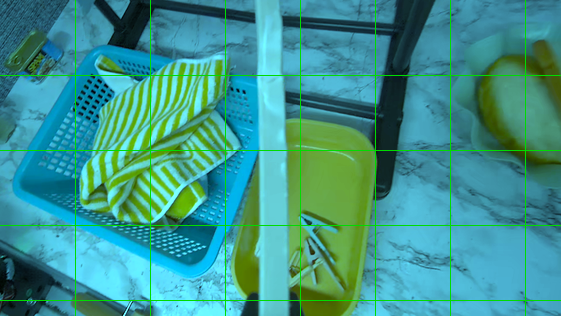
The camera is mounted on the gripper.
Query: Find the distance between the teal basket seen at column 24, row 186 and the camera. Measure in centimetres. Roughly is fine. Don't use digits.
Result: forty-three centimetres
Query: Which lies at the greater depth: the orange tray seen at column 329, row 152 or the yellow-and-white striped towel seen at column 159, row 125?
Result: the orange tray
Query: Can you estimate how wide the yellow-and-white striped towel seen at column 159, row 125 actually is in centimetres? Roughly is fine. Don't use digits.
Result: twenty-two centimetres
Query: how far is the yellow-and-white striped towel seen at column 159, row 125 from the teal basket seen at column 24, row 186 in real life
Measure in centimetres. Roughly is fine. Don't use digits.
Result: twenty-four centimetres
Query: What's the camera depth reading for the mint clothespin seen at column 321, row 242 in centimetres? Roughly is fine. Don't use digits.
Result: forty-one centimetres
